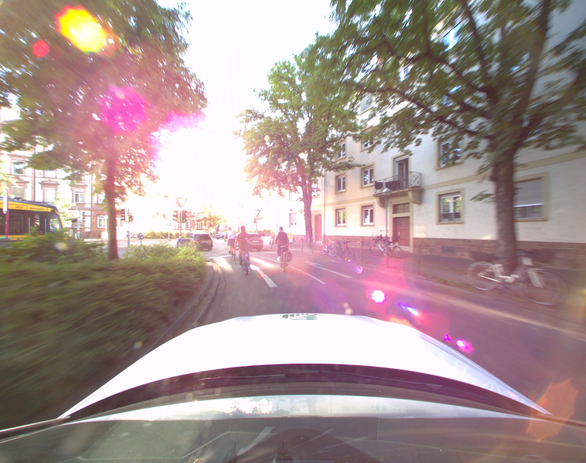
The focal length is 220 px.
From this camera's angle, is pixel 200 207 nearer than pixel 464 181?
No

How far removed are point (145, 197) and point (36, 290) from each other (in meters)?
6.61

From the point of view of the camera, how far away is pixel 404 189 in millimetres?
13269

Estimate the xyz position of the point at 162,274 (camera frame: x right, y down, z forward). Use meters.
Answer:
(-2.24, 0.73, 3.65)

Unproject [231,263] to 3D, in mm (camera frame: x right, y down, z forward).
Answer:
(-3319, 1645, 11138)

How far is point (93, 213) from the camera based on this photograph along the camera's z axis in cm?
3404

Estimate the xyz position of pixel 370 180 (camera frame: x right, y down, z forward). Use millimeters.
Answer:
(5897, -3914, 17648)

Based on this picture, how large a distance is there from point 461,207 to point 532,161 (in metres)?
3.09

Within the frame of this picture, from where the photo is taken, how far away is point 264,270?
867cm

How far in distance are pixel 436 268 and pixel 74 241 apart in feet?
40.0

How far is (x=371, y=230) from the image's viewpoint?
1693 centimetres

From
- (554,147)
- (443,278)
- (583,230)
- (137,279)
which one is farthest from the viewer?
(583,230)

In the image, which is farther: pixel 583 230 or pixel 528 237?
pixel 528 237

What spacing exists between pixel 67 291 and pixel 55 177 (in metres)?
45.4

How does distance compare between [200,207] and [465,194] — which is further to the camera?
[200,207]

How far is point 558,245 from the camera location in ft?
25.5

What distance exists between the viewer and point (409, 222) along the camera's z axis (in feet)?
46.0

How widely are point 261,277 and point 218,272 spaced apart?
5.62 ft

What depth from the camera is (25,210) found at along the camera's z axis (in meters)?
14.0

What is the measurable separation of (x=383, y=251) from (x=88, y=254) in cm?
1275

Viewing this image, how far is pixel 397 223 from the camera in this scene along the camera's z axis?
1519 cm

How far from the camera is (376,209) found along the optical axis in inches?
651

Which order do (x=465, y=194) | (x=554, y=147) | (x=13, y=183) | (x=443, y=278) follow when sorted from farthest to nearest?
1. (x=13, y=183)
2. (x=465, y=194)
3. (x=443, y=278)
4. (x=554, y=147)
